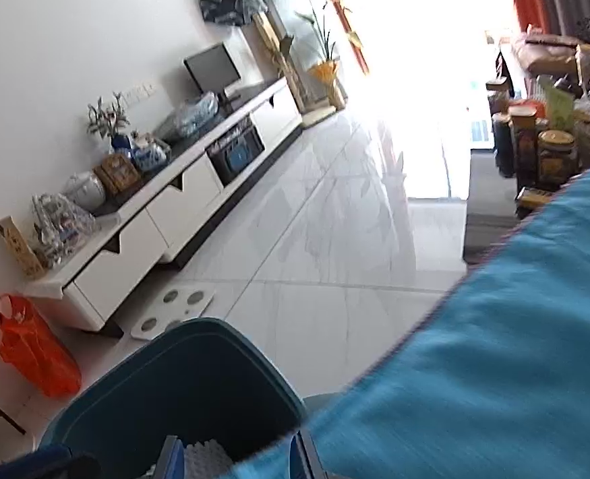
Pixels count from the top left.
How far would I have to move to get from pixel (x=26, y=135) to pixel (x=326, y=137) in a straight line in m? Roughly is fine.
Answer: 1.9 m
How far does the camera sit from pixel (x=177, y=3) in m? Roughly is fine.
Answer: 2.5 m
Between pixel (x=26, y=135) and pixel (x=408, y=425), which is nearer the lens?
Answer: pixel (x=408, y=425)
